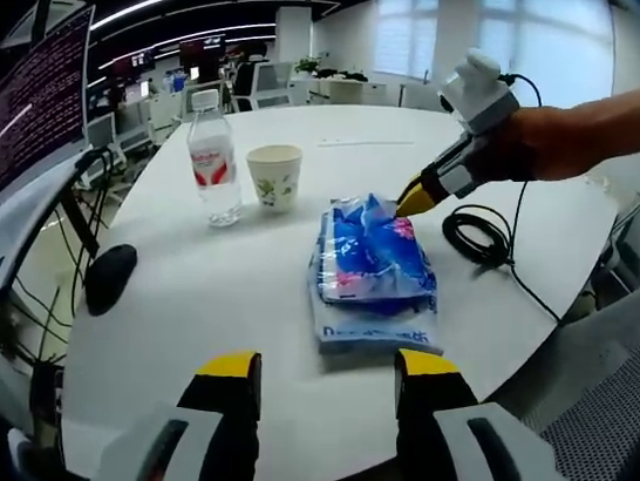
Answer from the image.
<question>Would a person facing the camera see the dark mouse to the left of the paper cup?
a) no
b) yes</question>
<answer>a) no</answer>
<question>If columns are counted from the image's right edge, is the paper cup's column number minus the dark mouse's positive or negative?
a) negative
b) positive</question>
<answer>a) negative</answer>
